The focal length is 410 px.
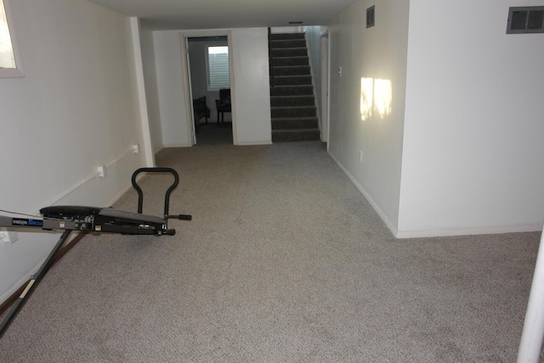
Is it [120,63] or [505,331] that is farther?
[120,63]

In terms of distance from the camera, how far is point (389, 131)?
3.55 metres

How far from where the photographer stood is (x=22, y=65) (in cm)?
284

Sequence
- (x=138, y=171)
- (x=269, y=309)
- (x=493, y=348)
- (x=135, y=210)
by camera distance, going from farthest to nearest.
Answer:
1. (x=135, y=210)
2. (x=138, y=171)
3. (x=269, y=309)
4. (x=493, y=348)

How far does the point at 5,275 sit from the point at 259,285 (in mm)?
1624

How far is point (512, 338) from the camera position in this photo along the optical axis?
213 cm

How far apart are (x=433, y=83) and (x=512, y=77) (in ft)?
2.02

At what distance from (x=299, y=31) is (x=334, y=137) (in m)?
4.56

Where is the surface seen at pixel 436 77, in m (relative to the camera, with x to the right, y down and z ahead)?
(1.24, -0.78, 3.07)

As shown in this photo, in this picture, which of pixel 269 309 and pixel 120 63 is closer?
pixel 269 309

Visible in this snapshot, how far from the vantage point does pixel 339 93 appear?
5.71 metres

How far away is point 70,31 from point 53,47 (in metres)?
0.41

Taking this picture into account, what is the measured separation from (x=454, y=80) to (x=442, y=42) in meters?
0.30

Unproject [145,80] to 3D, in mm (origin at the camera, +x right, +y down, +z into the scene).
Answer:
(-1827, -1464, 5914)

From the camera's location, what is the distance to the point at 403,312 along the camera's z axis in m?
2.39

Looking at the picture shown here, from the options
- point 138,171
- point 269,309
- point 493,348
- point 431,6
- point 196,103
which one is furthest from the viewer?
point 196,103

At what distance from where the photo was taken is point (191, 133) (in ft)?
25.8

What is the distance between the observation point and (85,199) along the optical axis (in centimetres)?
378

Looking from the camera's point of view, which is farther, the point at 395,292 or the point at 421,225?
the point at 421,225

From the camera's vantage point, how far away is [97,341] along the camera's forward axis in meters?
2.21

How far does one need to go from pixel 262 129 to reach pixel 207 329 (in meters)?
5.78

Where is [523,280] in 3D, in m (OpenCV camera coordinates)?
(1.65, 0.65, 2.69)

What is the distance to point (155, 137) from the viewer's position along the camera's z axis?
7246 mm
